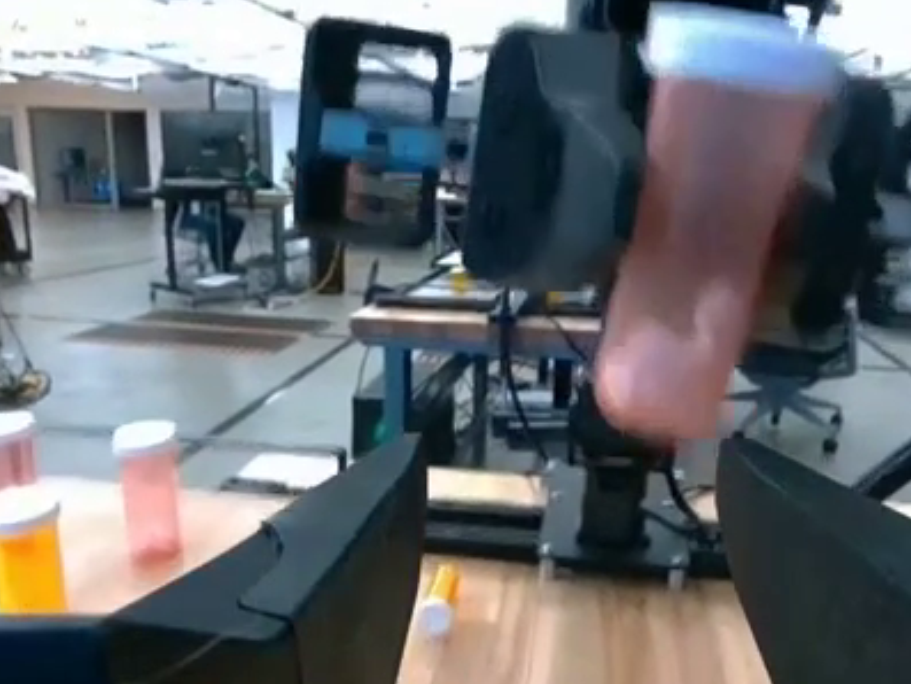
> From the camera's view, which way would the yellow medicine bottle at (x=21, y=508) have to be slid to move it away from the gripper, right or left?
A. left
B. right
A
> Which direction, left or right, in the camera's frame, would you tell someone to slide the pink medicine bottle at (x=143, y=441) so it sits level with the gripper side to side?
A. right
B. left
A
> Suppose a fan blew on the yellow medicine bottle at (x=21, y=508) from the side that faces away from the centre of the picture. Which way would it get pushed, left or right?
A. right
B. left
A
